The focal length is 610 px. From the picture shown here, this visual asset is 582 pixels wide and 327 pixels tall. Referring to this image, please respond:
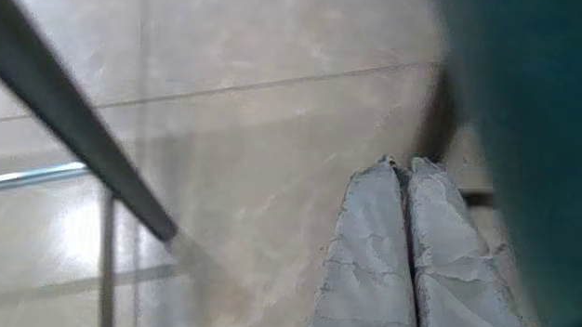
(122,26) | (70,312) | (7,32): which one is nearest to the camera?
(7,32)

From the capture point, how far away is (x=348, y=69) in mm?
956

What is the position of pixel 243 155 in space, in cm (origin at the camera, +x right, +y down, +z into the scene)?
(-6.7, -0.9, 89.1)

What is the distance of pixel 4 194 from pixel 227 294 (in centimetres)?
36.0

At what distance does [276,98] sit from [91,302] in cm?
39.3

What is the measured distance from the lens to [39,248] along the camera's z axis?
83.8cm

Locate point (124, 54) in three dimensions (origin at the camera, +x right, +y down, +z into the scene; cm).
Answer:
(-26.3, -17.2, 101.3)

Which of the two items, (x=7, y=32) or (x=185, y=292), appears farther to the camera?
(x=185, y=292)

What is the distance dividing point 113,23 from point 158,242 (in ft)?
1.367

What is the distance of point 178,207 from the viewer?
2.813ft

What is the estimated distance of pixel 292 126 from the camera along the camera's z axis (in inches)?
35.86

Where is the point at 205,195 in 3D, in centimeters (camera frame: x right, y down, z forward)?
(-11.8, 4.7, 86.3)

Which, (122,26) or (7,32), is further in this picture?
(122,26)

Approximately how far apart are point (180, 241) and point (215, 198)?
76 millimetres

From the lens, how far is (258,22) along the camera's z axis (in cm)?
102.2

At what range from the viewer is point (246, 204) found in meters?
0.849

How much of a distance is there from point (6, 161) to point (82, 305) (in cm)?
26.6

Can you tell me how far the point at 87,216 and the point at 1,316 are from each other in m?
0.165

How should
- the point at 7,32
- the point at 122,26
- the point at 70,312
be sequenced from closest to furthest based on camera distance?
the point at 7,32, the point at 70,312, the point at 122,26

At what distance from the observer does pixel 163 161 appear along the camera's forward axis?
89.9 centimetres

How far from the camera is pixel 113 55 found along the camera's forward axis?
1.013 m

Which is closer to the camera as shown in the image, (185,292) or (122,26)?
(185,292)

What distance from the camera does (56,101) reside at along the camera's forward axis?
585mm
